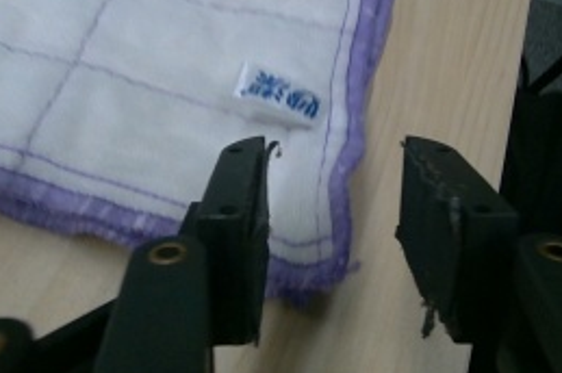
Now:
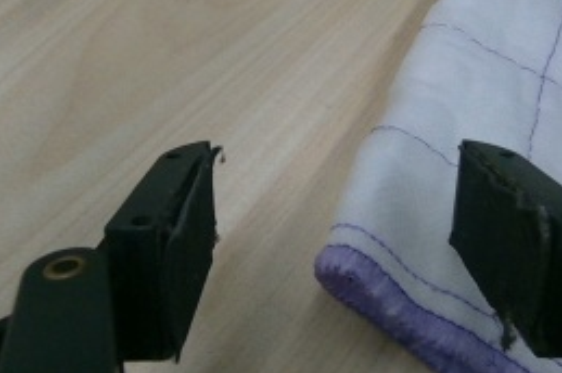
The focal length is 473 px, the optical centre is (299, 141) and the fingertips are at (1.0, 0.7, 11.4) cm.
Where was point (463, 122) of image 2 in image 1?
[31, 16]
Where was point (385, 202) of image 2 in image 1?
out of view
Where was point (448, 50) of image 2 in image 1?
out of view
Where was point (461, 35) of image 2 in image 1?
out of view
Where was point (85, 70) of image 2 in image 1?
out of view
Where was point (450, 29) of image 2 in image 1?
out of view
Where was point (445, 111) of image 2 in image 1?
[15, 11]
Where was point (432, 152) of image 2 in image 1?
out of view
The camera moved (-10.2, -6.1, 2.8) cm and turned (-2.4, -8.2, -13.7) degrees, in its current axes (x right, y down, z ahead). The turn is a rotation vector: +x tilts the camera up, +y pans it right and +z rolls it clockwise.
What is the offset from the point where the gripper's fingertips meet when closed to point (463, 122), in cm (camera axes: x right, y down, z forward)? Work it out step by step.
In image 1: (31, 16)
Lens distortion: small
With the camera's turn undone = (31, 16) rotated by (2.4, 8.2, 13.7) degrees = (147, -46)
Disparity in x = 147 - 463 = -316 px
Pixels from centre = 147 - 299 = -152 px
Depth = (focal length × move right - pixels from centre × move ahead) / disparity = (473 × (-10.2) - (-152) × 2.8) / (-316) = (-4824.6 - (-425.6)) / (-316) = -4399 / (-316) = 13.9 cm
Right of the camera = (x - centre x) × depth / focal length = (463 - 299) × 13.9 / 473 = 4.8 cm
Down from the camera = (y - centre y) × depth / focal length = (122 - 141) × 13.9 / 473 = -0.6 cm
From the fingertips = (right, down, depth) - fingertips = (4.8, -0.6, 13.9) - (1.0, 0.7, 11.4) = (3.8, -1.3, 2.5) cm
Between the fingers? no
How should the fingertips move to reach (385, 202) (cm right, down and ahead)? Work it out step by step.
In image 1: out of view, so can't triangulate
Estimated depth ≈ 12.1 cm
Right of the camera = (x - centre x) × depth / focal length = (385 - 299) × 12.1 / 473 = 2.2 cm
Down from the camera = (y - centre y) × depth / focal length = (202 - 141) × 12.1 / 473 = 1.6 cm
From the fingertips = (right, down, depth) - fingertips = (2.2, 1.6, 12.1) - (1.0, 0.7, 11.4) = (1.2, 0.9, 0.7) cm
Between the fingers? maybe
